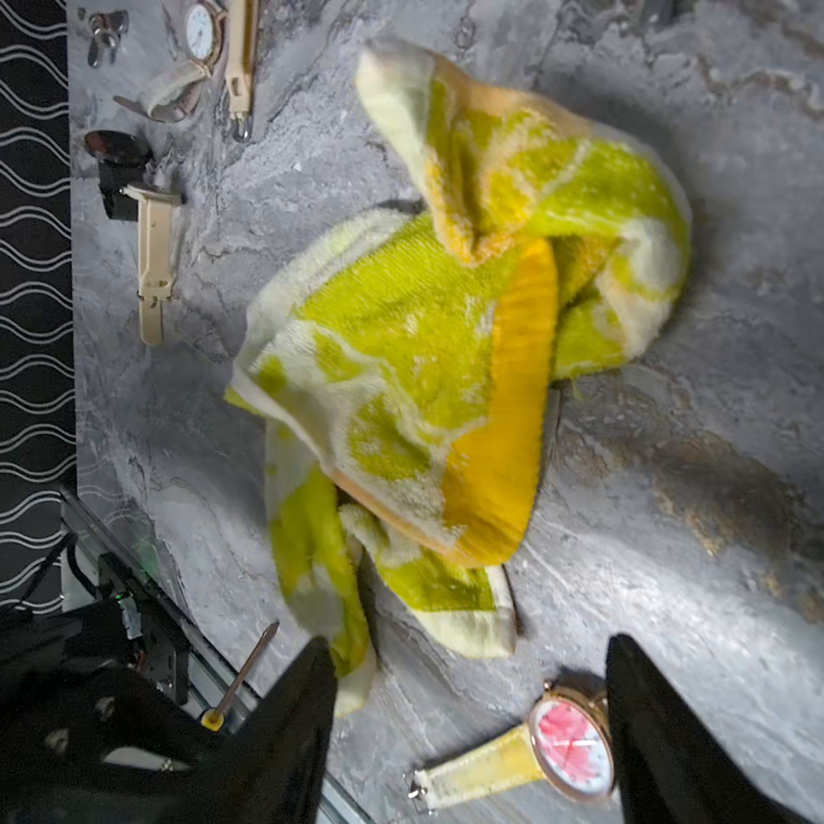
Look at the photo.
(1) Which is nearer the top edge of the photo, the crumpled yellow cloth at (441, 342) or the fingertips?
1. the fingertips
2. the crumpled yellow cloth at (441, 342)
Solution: 2
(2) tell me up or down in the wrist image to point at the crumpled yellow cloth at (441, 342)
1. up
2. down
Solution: 1
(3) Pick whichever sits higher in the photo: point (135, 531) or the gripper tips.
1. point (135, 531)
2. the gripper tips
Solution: 1
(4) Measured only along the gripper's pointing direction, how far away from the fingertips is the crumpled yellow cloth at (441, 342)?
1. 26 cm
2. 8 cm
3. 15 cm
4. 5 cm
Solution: 2
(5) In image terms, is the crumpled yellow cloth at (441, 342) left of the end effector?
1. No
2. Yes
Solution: 2
